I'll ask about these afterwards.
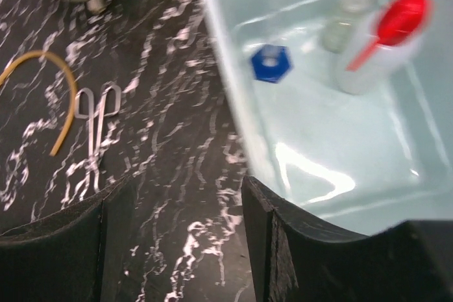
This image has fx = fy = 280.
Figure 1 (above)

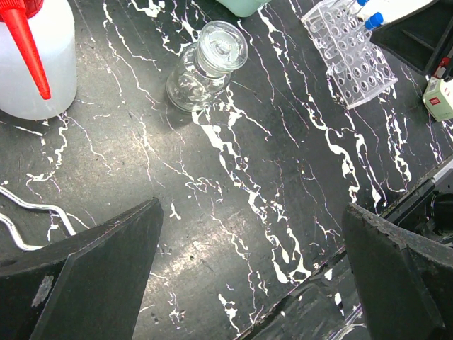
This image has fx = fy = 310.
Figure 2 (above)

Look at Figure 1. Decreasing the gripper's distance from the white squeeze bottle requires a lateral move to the right.
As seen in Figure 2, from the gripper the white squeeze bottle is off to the left.
